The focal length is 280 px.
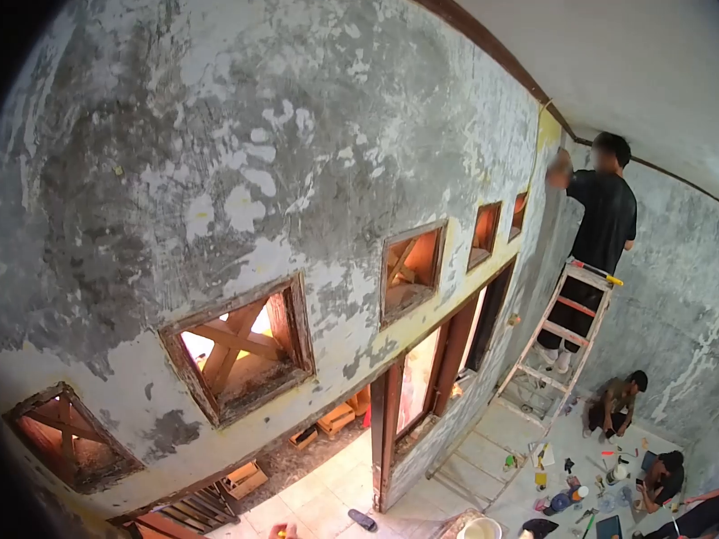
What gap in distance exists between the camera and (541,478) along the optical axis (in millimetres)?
1637

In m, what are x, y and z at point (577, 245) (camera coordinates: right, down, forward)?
(1.274, -0.147, 1.248)

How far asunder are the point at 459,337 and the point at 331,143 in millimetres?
1000

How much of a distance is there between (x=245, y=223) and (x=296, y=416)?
0.371 meters

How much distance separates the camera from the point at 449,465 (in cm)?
198.2

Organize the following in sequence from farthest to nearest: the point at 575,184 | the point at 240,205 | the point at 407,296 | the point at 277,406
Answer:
1. the point at 575,184
2. the point at 407,296
3. the point at 277,406
4. the point at 240,205

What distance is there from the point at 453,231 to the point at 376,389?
512mm

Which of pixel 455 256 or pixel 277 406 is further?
pixel 455 256

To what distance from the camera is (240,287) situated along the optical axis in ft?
0.988

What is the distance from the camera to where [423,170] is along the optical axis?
45.4 centimetres

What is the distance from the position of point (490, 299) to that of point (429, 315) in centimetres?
79.1

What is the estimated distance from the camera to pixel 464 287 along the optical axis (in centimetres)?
79.5

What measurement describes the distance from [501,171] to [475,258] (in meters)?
0.289

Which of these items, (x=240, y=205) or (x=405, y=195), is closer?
(x=240, y=205)

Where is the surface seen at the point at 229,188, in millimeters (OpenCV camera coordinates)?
(-133, -80, 249)

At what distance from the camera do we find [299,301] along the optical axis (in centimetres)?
37.8

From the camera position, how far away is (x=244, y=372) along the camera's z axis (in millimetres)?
416

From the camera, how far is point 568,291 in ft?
4.587

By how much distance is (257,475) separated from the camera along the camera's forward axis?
187.5 centimetres

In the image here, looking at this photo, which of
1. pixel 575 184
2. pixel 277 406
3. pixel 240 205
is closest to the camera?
pixel 240 205

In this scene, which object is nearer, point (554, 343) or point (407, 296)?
point (407, 296)

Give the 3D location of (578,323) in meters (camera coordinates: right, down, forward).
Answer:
(1.483, 0.378, 1.428)

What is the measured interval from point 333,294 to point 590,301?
5.800ft
